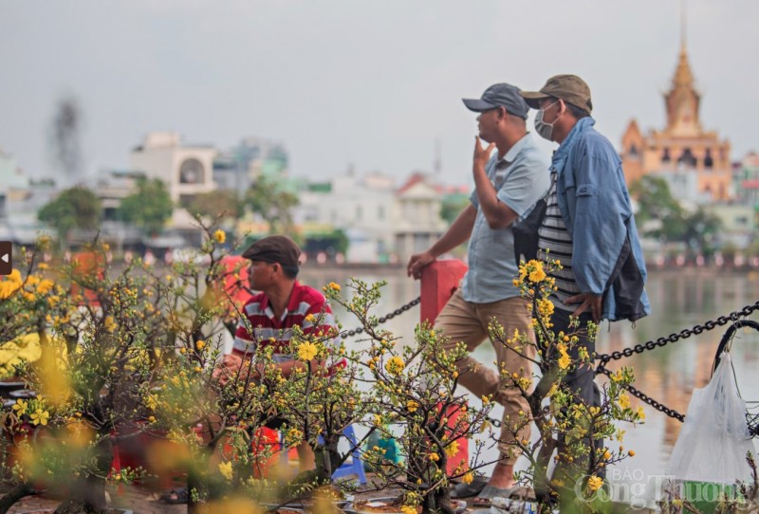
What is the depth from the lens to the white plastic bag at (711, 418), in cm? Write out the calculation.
Opposite edges: (728, 352), (707, 482)
True size across the view ≈ 38.1 cm
Size in pixels = √((728 − 707)² + (482 − 352)²) = 132 px
Focal length ≈ 2570 px
Depth = focal length × true size ÷ size in pixels = 2570 × 38.1 ÷ 132 = 741.8 cm
